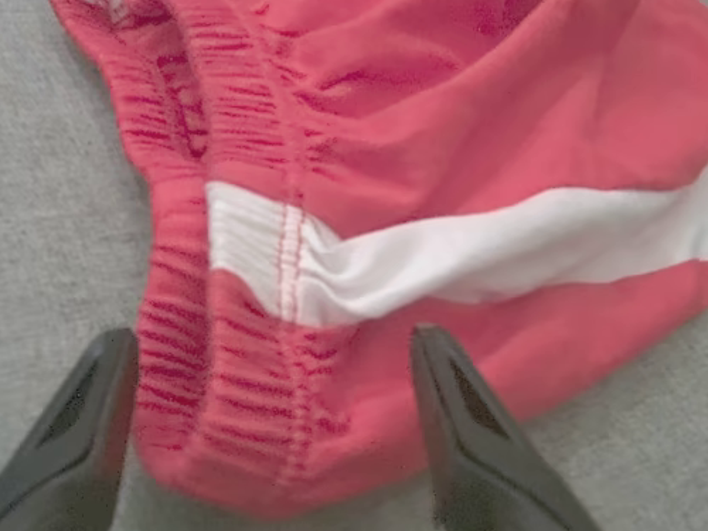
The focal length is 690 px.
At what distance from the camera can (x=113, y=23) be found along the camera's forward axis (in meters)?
0.168

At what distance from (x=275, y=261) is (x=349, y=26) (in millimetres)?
67

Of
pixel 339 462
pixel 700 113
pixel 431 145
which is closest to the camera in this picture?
pixel 339 462

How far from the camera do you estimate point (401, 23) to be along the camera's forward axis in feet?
0.506

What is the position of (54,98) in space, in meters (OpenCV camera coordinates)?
(-0.071, -0.040, 0.159)

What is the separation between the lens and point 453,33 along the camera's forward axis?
161mm

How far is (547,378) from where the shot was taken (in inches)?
5.23

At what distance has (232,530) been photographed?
106mm

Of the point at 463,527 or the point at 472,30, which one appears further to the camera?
the point at 472,30

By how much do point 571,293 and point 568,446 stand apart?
3.2 centimetres

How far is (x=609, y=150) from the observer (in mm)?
164

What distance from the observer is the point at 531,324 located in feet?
0.451

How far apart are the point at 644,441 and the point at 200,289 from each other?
10.2cm

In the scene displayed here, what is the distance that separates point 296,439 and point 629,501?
81 mm

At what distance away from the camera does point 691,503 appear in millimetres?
149

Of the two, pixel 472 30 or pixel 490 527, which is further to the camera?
pixel 472 30

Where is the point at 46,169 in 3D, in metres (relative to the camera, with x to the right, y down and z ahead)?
(-0.065, -0.021, 0.142)

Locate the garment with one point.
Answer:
(425, 80)
